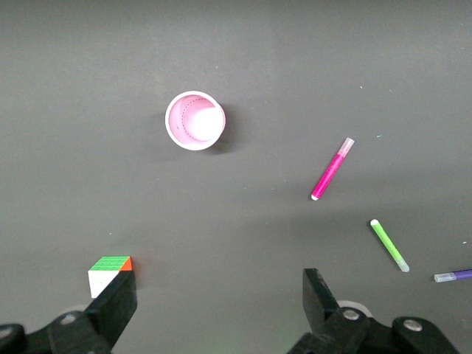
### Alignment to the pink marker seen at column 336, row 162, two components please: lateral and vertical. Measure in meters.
Right by 0.195 m and up by 0.062 m.

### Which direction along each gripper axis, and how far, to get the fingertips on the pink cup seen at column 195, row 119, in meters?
Left by 0.070 m, up by 0.142 m and forward by 0.382 m.

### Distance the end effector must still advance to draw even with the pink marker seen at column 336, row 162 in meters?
0.382 m.

